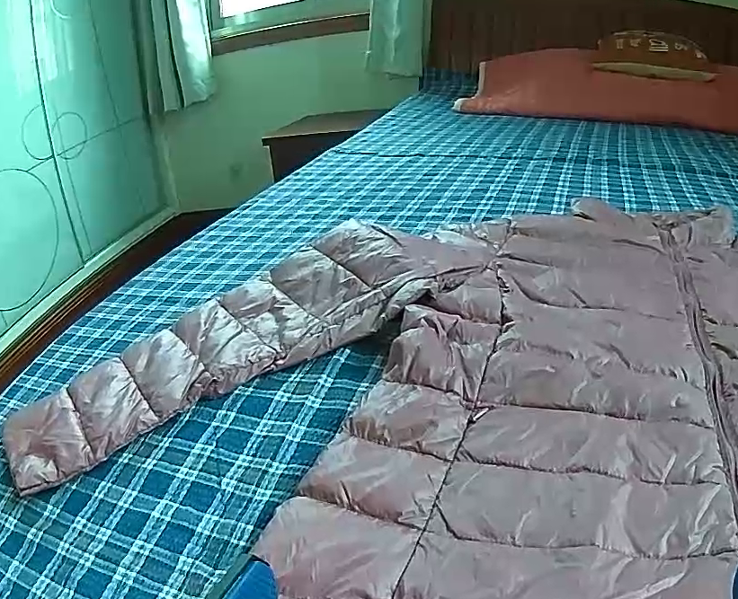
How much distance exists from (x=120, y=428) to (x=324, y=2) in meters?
2.203

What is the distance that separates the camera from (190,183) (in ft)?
8.584

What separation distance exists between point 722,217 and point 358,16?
6.056 feet

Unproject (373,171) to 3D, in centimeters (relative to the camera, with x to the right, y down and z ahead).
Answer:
(0.1, -22.3, 95.4)

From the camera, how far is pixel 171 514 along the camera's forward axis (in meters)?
0.327

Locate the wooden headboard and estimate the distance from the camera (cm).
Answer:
(687, 20), 154.1 cm

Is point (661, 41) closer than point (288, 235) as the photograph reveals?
No

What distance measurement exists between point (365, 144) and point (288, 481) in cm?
93.3

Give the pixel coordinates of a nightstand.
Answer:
[309,141]

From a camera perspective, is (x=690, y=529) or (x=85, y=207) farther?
(x=85, y=207)

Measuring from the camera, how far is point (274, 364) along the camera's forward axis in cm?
44.6

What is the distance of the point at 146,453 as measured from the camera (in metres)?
0.383

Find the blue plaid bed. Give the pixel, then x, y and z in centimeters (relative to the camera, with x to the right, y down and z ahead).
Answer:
(57, 563), at (-21.9, 15.5, 30.0)

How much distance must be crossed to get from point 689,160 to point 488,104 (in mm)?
651

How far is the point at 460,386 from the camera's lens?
351mm

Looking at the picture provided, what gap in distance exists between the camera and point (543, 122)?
4.216ft

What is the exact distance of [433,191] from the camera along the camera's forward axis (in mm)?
813

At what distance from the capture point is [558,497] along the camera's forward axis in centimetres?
26.2

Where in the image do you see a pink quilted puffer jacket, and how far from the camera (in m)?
(597, 473), 0.270 m

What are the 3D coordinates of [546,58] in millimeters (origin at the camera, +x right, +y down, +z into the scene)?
(501, -776, 1571)

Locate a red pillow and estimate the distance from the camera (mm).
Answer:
(633,92), 1340 mm

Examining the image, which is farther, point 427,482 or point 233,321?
point 233,321
